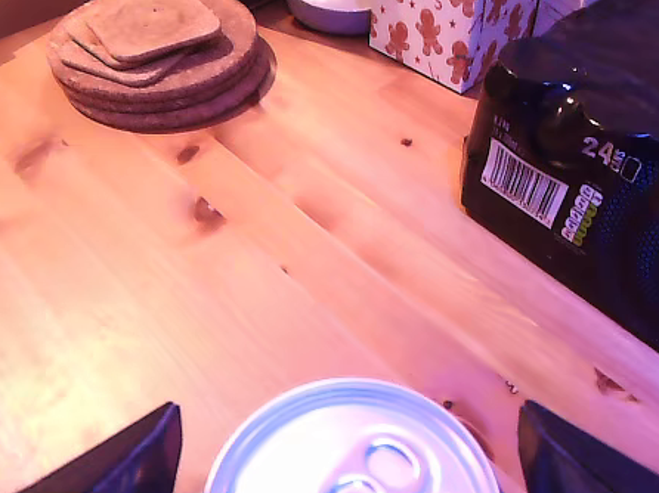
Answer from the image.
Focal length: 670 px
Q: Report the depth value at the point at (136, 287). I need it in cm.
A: 45.0
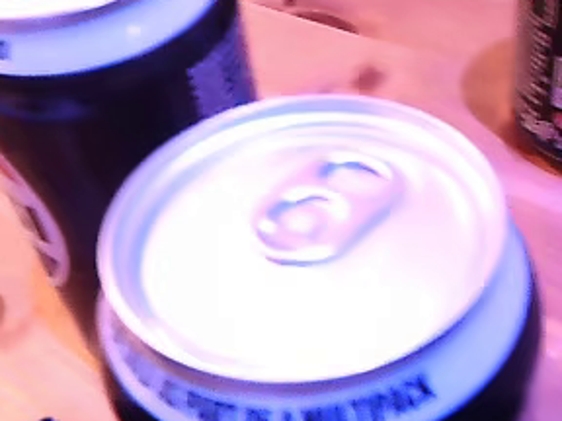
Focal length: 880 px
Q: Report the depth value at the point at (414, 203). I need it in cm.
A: 11.7
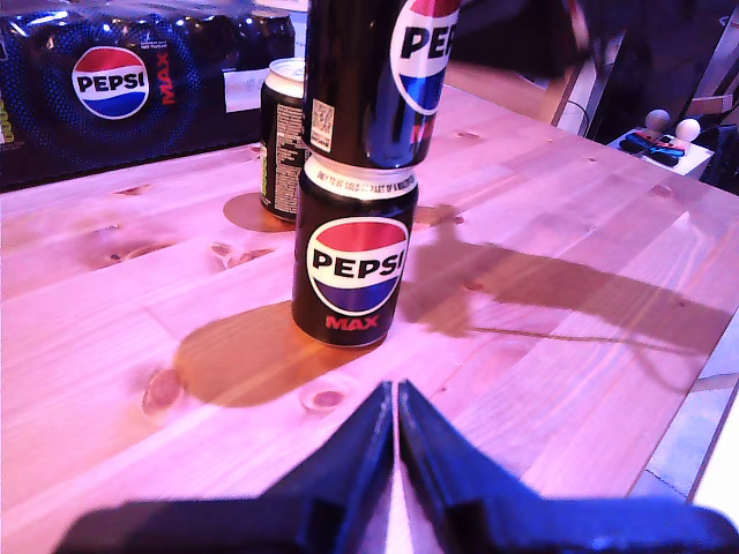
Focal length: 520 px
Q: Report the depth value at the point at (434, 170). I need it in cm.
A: 56.3
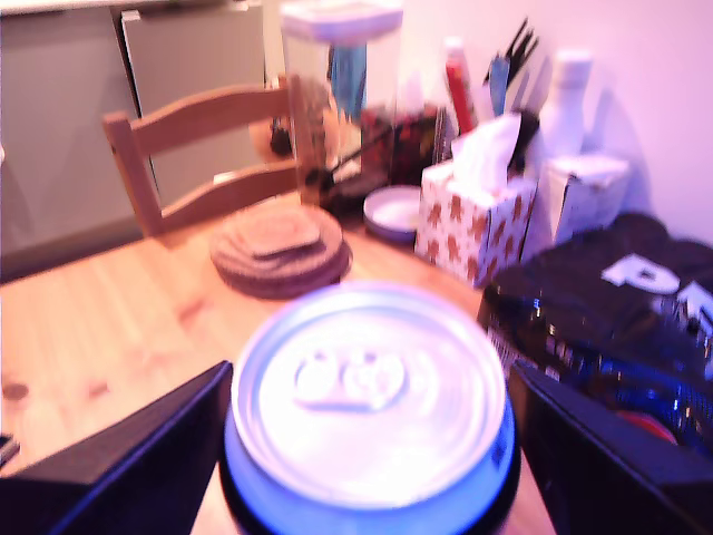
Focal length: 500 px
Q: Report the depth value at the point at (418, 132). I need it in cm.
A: 83.0
